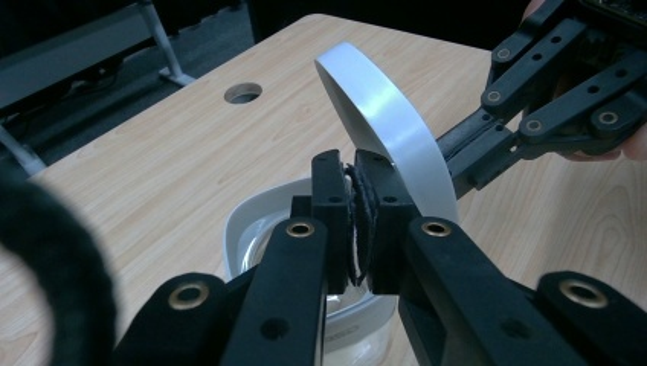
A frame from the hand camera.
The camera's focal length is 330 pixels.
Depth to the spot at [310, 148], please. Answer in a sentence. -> The distance from the camera to the spot at [310, 148] comes out to 34.5 cm.
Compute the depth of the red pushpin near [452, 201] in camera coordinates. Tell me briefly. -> I don't see a red pushpin.
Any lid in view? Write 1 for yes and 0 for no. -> 1
